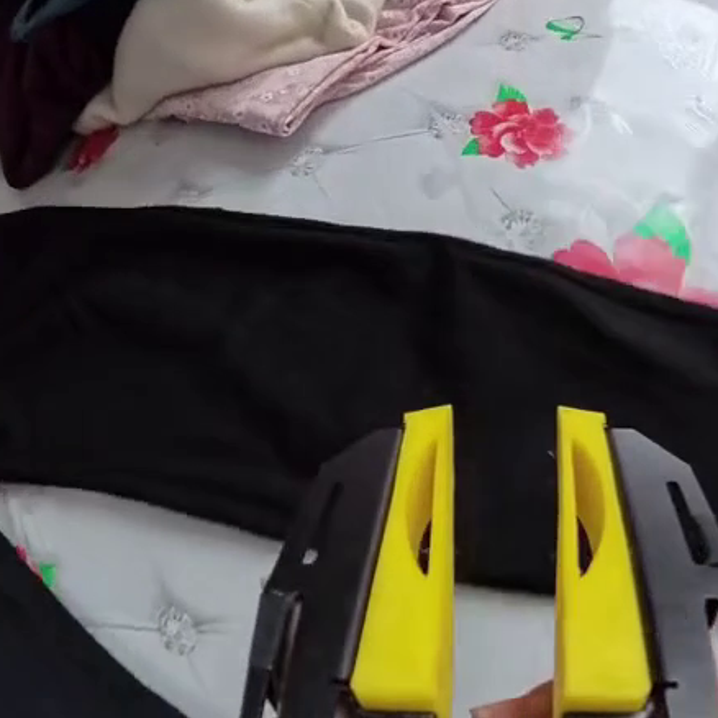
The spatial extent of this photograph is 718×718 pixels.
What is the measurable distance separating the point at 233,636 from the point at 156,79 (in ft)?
1.763

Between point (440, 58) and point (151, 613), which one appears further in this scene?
point (440, 58)

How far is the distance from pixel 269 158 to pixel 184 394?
9.27 inches

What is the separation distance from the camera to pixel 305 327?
34.8 cm

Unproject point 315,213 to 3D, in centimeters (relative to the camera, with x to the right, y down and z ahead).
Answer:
(-4.0, -12.3, 39.0)

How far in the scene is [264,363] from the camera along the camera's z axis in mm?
348

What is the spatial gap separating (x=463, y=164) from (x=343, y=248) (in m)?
0.127

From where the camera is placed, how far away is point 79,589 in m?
0.339

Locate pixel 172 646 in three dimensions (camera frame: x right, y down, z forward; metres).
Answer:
(-0.152, 0.205, 0.297)

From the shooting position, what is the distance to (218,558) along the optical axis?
308 millimetres

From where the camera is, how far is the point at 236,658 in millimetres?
279

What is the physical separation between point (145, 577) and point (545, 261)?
0.384m

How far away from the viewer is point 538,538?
0.252 metres

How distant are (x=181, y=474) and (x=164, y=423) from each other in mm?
45

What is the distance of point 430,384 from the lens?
12.02 inches

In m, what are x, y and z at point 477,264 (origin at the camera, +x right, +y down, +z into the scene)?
(0.082, -0.068, 0.316)

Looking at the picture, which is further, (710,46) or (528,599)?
(710,46)

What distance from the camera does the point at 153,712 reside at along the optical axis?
0.901ft

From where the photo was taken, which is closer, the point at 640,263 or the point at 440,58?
the point at 640,263

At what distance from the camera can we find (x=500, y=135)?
37.4 cm

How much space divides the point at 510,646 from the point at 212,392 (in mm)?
279
